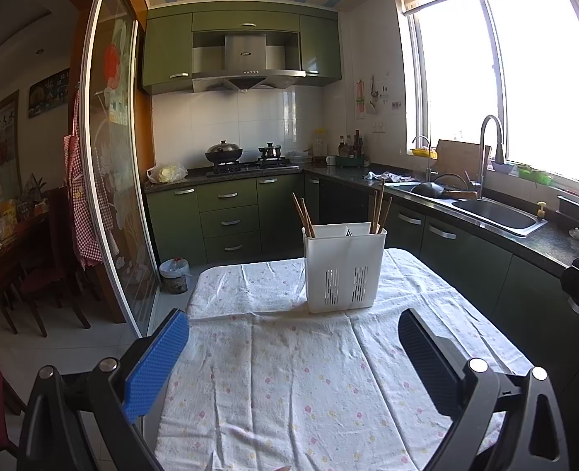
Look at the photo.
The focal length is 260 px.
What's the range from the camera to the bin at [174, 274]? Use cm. About 173.3 cm.
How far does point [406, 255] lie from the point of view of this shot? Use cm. Approximately 68.3 cm.
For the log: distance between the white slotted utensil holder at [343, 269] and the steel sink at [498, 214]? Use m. They're about 0.998 m apart.
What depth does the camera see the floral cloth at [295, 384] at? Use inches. It's 12.5 in away.
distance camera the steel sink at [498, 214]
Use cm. Estimated at 88.8 cm.
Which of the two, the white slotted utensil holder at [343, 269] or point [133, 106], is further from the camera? Point [133, 106], it's more distant.
